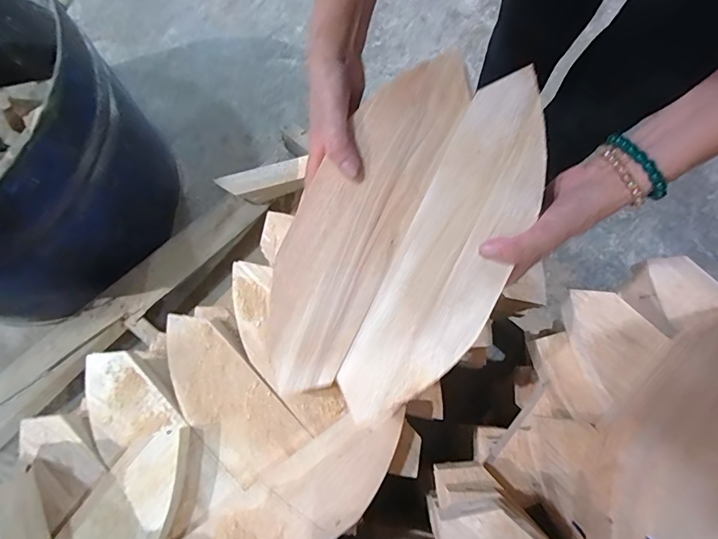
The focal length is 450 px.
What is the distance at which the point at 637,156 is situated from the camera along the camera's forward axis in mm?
343

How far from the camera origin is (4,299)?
76.1cm

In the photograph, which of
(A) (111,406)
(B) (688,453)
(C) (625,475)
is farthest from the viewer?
(A) (111,406)

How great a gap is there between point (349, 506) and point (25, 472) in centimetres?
34.2

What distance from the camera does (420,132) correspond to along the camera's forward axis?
0.396m

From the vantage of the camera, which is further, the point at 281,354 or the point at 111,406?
the point at 111,406

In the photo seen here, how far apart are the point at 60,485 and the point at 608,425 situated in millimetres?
599

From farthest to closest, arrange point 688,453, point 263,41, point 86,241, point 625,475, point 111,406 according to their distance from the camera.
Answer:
point 263,41, point 86,241, point 111,406, point 625,475, point 688,453

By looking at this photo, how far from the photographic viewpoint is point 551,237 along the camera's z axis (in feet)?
1.164

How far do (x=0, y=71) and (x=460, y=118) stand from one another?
1.346 meters

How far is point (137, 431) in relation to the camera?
21.06 inches

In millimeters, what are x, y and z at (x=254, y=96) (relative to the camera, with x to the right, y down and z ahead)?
(-246, -409, 1080)

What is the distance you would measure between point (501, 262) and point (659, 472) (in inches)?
7.64

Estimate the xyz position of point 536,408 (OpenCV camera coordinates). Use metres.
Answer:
(0.198, 0.154, 0.495)

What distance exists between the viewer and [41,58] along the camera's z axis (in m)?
1.285

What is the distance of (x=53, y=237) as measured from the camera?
731mm

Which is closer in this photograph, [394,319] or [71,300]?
[394,319]

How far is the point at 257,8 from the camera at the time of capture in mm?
1145

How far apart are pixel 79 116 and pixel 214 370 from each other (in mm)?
834

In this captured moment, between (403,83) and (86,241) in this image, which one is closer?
(403,83)

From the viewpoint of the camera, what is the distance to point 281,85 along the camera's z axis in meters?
1.084

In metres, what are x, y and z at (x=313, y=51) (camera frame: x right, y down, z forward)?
(-0.038, -0.187, 0.390)

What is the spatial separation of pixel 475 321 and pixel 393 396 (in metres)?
0.095
